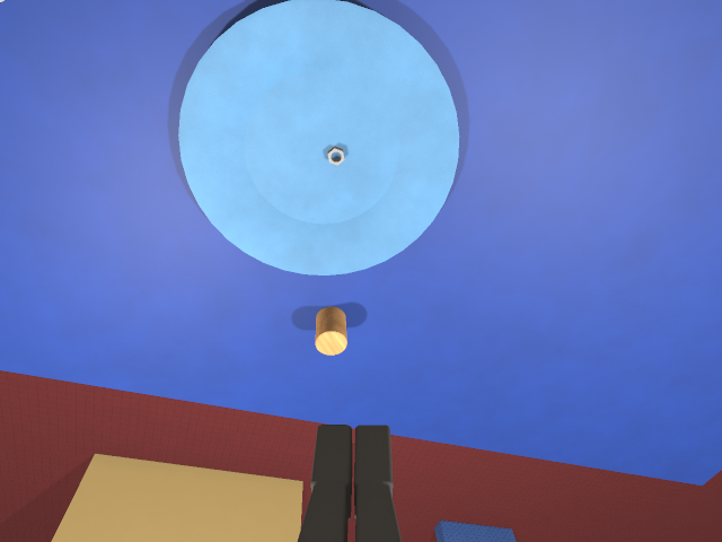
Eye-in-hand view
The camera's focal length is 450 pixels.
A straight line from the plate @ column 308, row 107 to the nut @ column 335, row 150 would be 3.9 centimetres long.
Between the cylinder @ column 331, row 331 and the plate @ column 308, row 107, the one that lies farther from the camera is the cylinder.
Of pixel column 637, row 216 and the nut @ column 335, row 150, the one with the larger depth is pixel column 637, row 216.
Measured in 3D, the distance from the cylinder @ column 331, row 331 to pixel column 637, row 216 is 31.8 centimetres.
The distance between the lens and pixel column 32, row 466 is 186.9 centimetres.
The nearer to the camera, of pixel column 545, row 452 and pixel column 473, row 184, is pixel column 473, row 184.
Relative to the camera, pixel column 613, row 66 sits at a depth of 35.7 centimetres.
